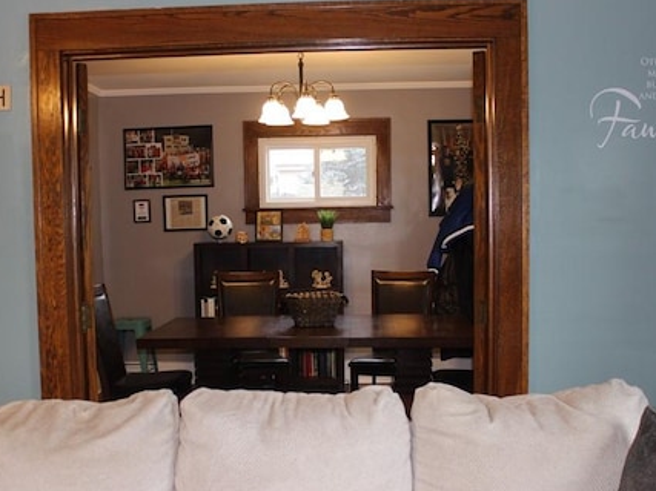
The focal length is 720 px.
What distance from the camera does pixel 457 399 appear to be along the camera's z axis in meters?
1.66

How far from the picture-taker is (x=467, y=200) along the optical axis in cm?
378

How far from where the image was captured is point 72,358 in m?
2.58

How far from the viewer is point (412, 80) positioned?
240 inches

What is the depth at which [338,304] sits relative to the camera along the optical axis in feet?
13.0

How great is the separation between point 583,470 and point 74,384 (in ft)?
5.92

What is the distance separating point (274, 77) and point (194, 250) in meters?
1.60

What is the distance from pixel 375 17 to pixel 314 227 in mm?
3886

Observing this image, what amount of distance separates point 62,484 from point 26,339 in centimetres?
120

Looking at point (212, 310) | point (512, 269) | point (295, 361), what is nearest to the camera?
point (512, 269)

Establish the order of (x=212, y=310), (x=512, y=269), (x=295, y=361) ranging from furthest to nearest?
(x=212, y=310), (x=295, y=361), (x=512, y=269)

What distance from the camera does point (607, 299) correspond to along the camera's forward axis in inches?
100

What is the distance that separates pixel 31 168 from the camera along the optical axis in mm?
2554

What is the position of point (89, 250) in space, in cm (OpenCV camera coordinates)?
(-91, 2, 274)

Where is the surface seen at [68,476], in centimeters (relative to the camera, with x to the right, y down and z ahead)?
(-56, 50, 153)

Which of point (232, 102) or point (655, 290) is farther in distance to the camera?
point (232, 102)

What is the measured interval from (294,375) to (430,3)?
106 inches

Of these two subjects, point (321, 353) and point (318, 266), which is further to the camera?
point (318, 266)

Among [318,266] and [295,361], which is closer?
[295,361]

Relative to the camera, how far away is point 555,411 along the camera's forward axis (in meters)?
1.63

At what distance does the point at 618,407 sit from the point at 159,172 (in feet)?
17.3

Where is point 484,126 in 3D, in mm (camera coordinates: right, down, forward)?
(557, -423, 2603)

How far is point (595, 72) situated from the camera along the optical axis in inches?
99.1
